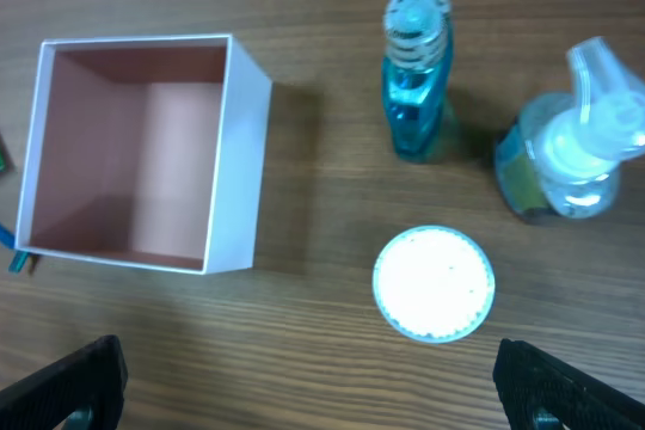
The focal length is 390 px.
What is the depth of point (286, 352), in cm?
37.0
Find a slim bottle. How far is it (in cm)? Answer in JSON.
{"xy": [417, 83], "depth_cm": 22.1}
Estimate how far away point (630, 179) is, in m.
0.315
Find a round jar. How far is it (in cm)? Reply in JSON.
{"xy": [432, 284], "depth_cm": 27.2}
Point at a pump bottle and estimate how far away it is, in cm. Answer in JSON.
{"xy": [581, 137], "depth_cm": 19.0}
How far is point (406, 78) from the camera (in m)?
0.220
